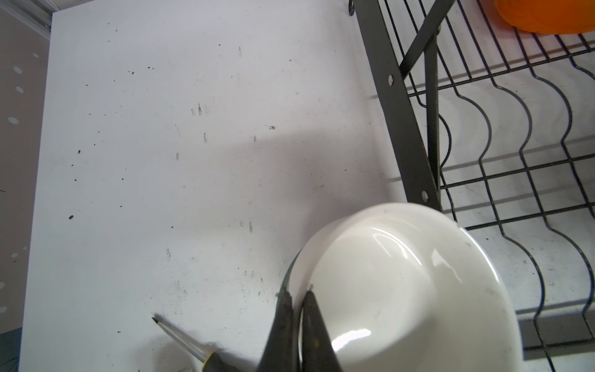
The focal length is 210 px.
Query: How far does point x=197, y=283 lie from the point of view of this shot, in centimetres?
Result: Point x=197, y=283 sits about 22.5 centimetres away.
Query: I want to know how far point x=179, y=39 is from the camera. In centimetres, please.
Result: Close to 29.1 centimetres.
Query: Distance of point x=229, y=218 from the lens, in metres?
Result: Close to 0.234 metres.
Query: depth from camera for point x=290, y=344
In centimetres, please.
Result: That's 6.7 centimetres.
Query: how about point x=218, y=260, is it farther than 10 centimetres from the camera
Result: yes
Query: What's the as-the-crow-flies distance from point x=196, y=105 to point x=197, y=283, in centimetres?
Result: My estimate is 19.9 centimetres.
